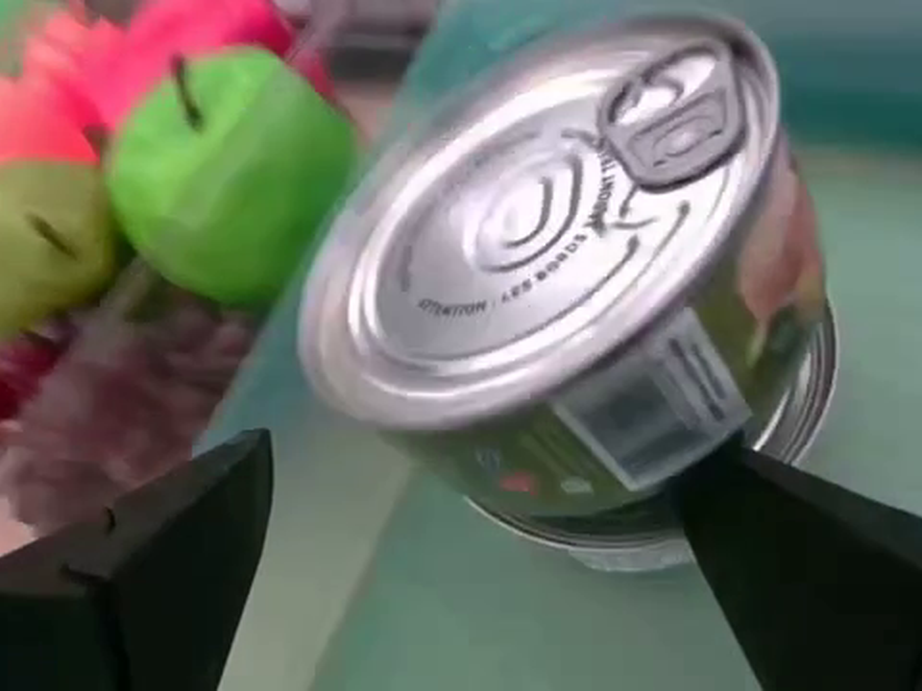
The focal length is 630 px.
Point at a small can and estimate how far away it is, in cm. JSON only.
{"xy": [563, 309], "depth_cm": 8.2}
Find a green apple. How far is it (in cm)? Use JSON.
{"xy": [235, 144], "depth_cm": 17.5}
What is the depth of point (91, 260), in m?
0.19
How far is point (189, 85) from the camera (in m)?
0.19
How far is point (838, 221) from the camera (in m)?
0.16
